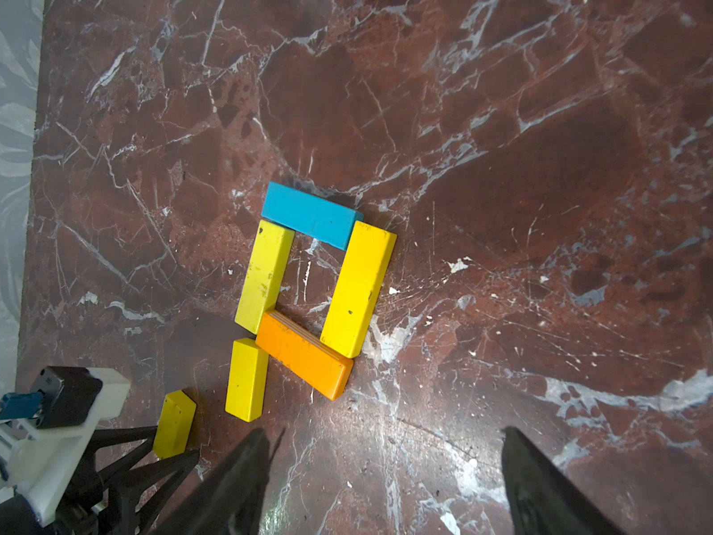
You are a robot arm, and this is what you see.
(1) Which way should the end effector shift to line up with the blue block at (x=299, y=210), left or right? Return JSON.
Solution: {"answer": "left"}
(2) is the gripper right of the side yellow block at (x=248, y=370)
Return JSON.
Solution: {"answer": true}
(3) Please say if the orange block at (x=284, y=339) is on the left or right of the tool. Return JSON.
Solution: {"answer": "left"}
